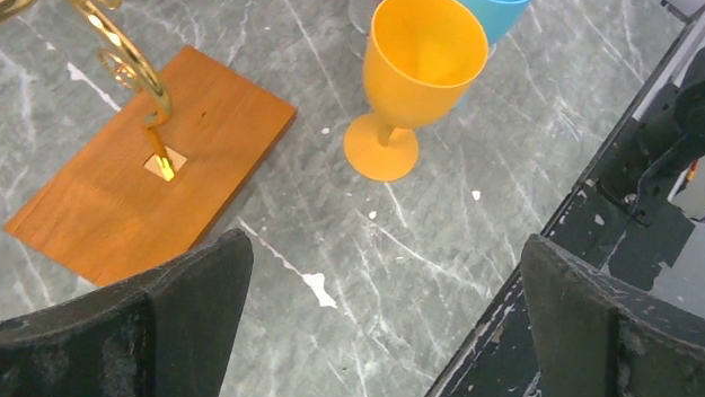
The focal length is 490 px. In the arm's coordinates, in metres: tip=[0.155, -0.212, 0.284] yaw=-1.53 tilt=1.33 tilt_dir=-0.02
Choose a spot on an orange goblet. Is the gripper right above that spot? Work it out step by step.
Orange goblet: at (428, 47)
Spot straight below the gripper: (314, 342)
Gap right in the picture ≈ 0.062 m
Gap up in the picture ≈ 0.217 m
Picture right, in the arm's axes = (cos(yaw), sin(yaw)) = (cos(-1.53), sin(-1.53)) = (0.041, -0.999)
Picture up, in the arm's axes = (-sin(yaw), cos(yaw)) = (0.999, 0.041)
Move = gap right × picture right + gap up × picture up = 0.062 × (0.041, -0.999) + 0.217 × (0.999, 0.041) = (0.219, -0.053) m
Goal = tip + move = (0.155, -0.212) + (0.219, -0.053) = (0.374, -0.265) m
Distance to move = √(0.219² + (-0.053)²) = 0.225 m
Lined up (within 0.02 m)? 0.225 ≥ 0.02, so no
